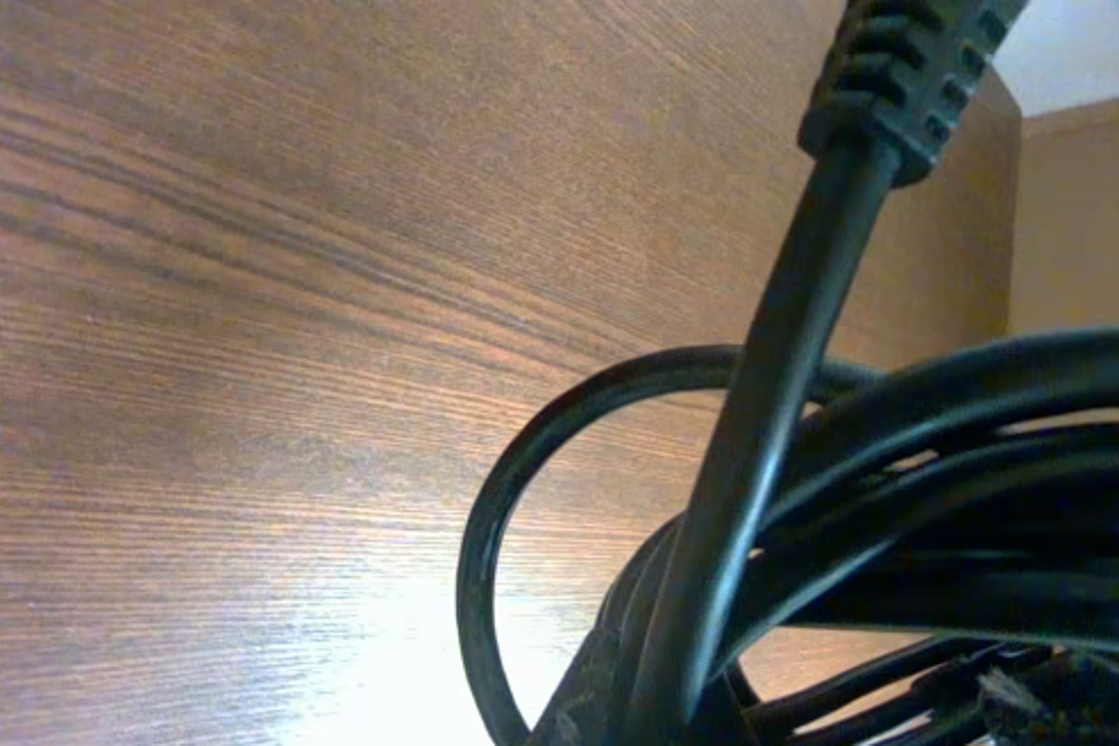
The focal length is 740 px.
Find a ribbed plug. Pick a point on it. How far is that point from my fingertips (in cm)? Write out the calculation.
Where the fingertips would meet: pixel (651, 670), depth ≈ 9.5 cm
Ribbed plug: pixel (913, 48), depth ≈ 7.7 cm
Ahead = object depth − fingertip depth = 7.7 − 9.5 = -1.8 cm
Right of the fingertips ≈ 2.8 cm
Down from the fingertips ≈ -7.2 cm
Straight-line distance = √(ahead² + right² + down²) = √((-1.8)² + 2.8² + (-7.2)²) = 7.9 cm
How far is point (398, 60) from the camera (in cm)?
27.2
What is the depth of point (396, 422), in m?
0.276
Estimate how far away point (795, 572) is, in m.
0.085
